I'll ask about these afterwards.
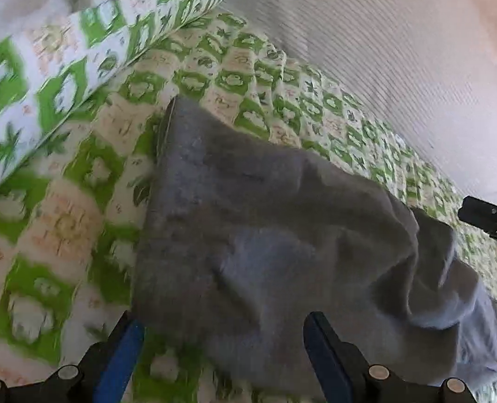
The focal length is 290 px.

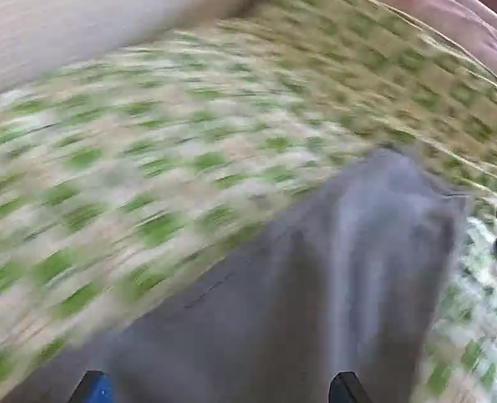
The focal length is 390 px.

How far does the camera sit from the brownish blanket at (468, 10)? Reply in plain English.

Looks like 0.574 m.

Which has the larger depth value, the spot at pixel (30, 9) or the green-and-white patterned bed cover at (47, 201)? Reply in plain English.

the spot at pixel (30, 9)

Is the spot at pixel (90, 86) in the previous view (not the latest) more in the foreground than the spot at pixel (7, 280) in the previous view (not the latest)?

No

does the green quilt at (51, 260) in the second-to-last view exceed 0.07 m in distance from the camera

Yes

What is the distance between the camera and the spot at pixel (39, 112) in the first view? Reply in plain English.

Close to 0.119 m.

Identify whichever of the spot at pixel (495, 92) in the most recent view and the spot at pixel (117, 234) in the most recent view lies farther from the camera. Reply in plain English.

Farther: the spot at pixel (495, 92) in the most recent view

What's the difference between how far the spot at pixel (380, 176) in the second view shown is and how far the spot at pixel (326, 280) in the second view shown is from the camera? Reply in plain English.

Something like 0.099 m.

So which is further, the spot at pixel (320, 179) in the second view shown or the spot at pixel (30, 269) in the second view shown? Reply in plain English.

Probably the spot at pixel (320, 179) in the second view shown.

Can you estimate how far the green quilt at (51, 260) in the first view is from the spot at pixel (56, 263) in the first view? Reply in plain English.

About 0.003 m.

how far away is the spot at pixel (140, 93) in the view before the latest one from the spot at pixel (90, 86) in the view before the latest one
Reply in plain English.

That's roughly 0.047 m.

